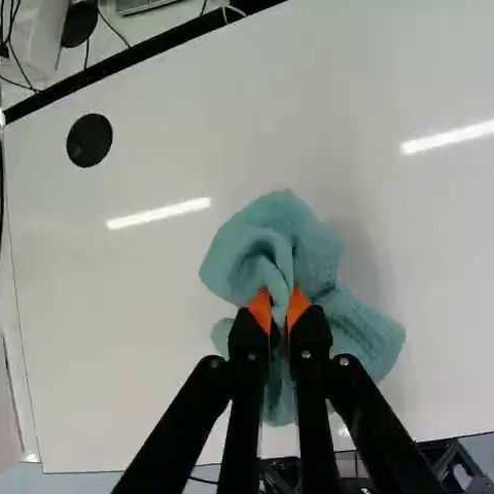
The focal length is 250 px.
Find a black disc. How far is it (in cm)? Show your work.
Position in the image: (90, 134)
Opposite edges: (70, 159), (108, 121)
Size in pixels = sqrt((108 - 70)**2 + (159 - 121)**2) = 54 px
Real size ~ 8.9 cm
Distance = focal length * real size / size in pixels = 250 * 8.9 / 54 = 41.2 cm
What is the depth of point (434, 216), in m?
0.288
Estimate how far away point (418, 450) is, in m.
0.085
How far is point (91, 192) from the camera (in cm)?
38.5
